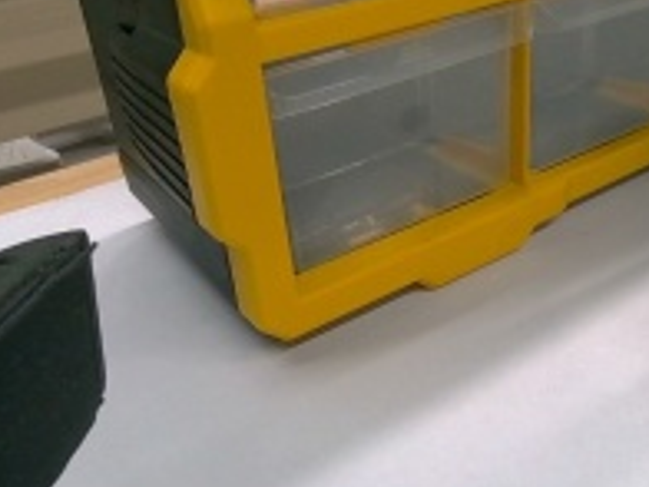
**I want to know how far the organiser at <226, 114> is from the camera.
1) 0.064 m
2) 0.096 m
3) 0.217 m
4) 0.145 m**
3)

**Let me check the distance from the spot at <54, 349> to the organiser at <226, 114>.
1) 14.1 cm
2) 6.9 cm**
1)

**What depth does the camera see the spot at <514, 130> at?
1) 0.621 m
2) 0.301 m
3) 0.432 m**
2)

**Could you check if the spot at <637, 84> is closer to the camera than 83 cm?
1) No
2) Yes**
2)

